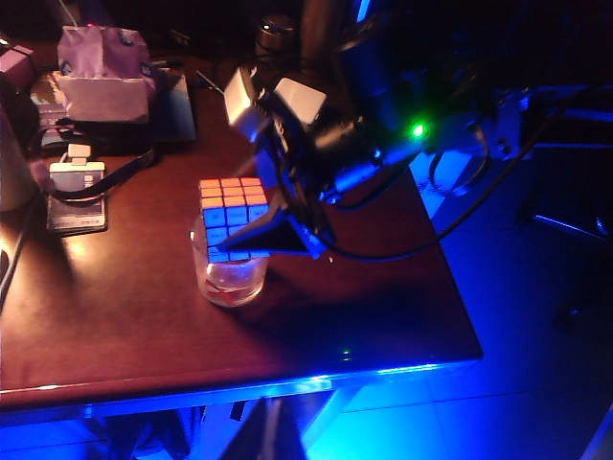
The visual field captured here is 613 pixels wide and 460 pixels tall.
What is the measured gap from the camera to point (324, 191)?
37.5 cm

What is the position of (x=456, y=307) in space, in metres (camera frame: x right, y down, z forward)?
(0.174, 0.093, 0.534)

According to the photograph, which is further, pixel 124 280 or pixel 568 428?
pixel 568 428

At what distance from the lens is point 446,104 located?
1.085 feet

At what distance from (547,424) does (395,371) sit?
1074mm

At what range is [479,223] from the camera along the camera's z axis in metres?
1.703

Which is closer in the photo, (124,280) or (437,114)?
(437,114)

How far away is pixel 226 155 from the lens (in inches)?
24.34

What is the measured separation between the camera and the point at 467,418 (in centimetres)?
124.6

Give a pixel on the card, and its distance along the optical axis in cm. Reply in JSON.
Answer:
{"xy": [77, 213], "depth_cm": 51.4}

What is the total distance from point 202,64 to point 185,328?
0.469 metres

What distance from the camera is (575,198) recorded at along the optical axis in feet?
6.077

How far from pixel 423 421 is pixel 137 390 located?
100.6 cm

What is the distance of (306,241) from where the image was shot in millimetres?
353

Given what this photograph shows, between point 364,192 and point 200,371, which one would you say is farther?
point 364,192

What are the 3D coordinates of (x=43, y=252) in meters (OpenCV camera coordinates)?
(-0.299, 0.024, 0.482)

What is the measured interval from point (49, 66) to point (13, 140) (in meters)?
0.252

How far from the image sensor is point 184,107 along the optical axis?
2.124 feet

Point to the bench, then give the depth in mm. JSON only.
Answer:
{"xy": [145, 317], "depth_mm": 459}
